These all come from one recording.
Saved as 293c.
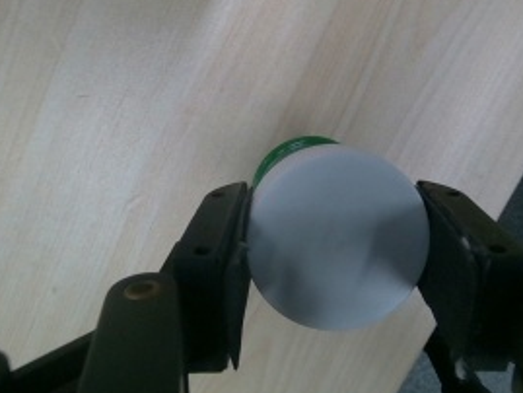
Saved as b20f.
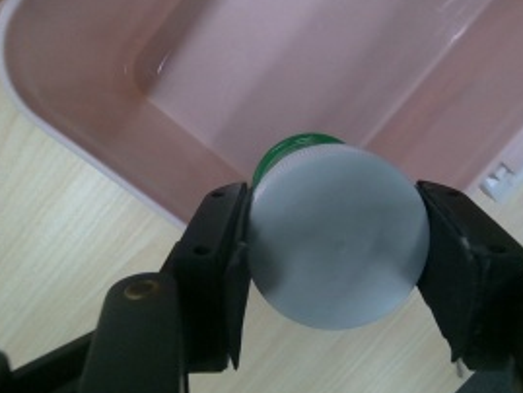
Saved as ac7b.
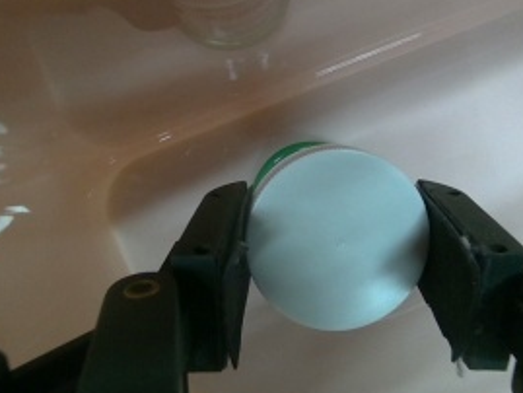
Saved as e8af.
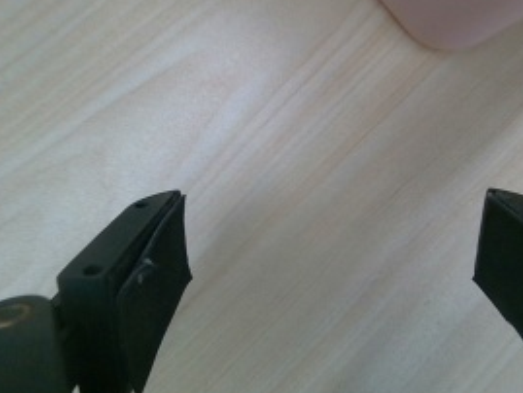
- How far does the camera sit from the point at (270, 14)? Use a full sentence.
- The range from the camera to the point at (270, 14) is 6.4 inches.
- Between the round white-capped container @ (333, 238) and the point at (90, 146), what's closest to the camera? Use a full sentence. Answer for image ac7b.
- Depth-wise, of the round white-capped container @ (333, 238) and the point at (90, 146), the nearer is the round white-capped container @ (333, 238).
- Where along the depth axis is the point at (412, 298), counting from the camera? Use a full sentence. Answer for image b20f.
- Judging by eye, the point at (412, 298) is 12.0 inches from the camera.
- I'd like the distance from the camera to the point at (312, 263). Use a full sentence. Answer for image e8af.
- From where the picture was taken, the point at (312, 263) is about 6.5 inches away.
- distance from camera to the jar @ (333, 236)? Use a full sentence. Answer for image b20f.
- The depth of the jar @ (333, 236) is 3.6 inches.
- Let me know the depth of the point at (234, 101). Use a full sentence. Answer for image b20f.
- The distance between the lens and the point at (234, 101) is 10.4 inches.
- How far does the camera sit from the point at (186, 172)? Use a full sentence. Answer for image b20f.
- Judging by eye, the point at (186, 172) is 8.0 inches from the camera.
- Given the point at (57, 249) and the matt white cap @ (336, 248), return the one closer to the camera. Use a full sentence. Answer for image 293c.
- Comparing the point at (57, 249) and the matt white cap @ (336, 248), the smaller distance from the camera belongs to the matt white cap @ (336, 248).
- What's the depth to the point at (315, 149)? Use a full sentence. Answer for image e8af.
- The depth of the point at (315, 149) is 6.5 inches.
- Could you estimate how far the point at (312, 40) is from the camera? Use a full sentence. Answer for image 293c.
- In camera coordinates, the point at (312, 40) has a depth of 6.3 inches.
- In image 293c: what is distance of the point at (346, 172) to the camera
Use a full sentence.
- The point at (346, 172) has a depth from the camera of 3.6 inches.
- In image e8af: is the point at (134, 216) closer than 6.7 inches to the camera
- Yep.
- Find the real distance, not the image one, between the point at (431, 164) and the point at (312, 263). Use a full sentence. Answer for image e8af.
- The point at (312, 263) lies at a distance from the point at (431, 164) of about 2.5 inches.
